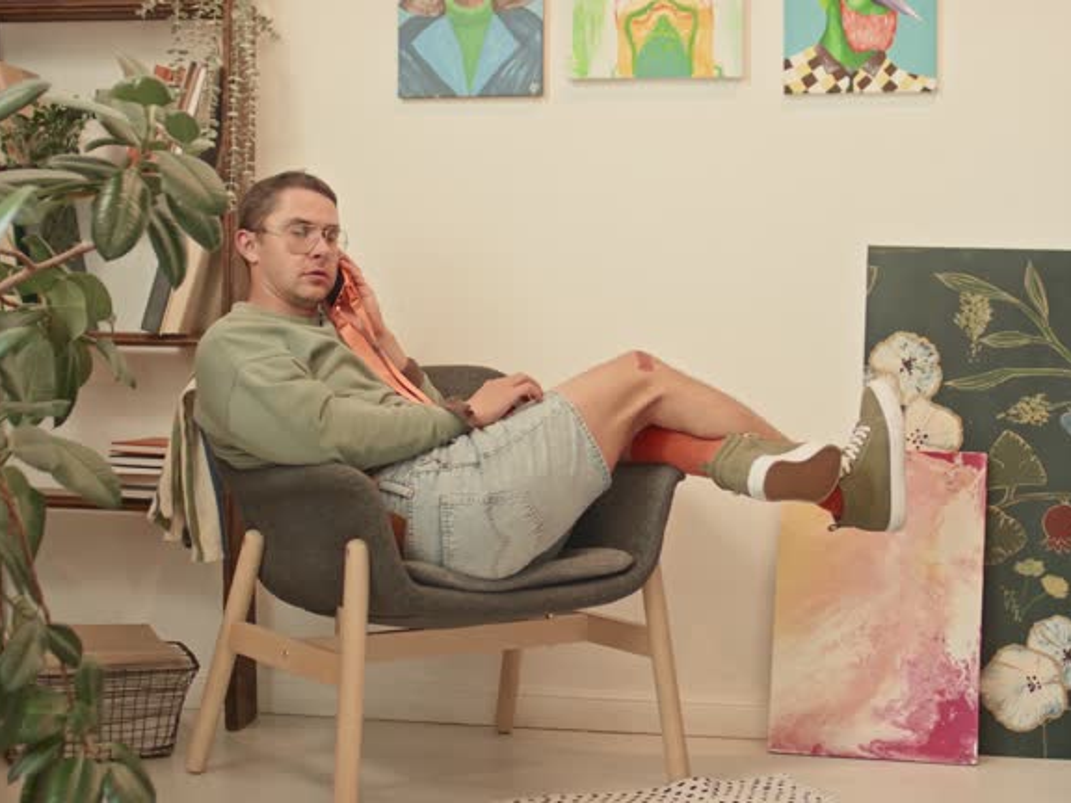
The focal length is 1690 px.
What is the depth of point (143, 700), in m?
3.482
